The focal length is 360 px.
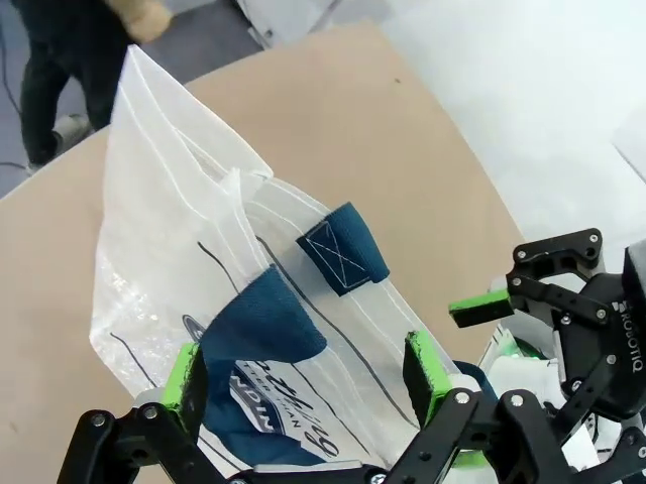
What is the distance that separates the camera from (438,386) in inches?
4.28

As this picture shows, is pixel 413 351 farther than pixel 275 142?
No

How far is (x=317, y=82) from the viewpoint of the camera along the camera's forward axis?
0.53 m

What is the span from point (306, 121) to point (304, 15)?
1.03 meters

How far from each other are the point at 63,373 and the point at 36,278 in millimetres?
105

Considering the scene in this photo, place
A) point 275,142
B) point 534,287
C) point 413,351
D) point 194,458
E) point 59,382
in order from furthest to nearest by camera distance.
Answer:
point 275,142 > point 59,382 > point 534,287 > point 413,351 > point 194,458

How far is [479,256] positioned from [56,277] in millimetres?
643

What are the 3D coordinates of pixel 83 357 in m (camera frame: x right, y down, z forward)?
(-0.258, 0.101, 0.311)

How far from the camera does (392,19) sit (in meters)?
1.02

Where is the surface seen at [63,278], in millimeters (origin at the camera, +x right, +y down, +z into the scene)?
(-286, 19, 317)

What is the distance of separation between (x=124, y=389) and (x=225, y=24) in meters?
1.70

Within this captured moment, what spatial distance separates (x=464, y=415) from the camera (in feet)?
0.30

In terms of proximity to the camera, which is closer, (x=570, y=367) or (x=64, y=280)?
(x=570, y=367)

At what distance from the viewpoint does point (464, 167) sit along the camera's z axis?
658mm

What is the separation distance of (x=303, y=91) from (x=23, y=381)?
20.99 inches

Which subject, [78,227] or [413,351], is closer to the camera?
[413,351]

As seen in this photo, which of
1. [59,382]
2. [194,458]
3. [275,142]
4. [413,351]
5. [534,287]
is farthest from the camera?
[275,142]

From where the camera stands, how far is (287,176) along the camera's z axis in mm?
465

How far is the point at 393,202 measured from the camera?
54.4 centimetres

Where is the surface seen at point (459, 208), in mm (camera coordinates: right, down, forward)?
(232, -95, 620)

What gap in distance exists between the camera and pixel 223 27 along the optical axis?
1.43 metres

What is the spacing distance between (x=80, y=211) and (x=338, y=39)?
51.4cm

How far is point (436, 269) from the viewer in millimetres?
558
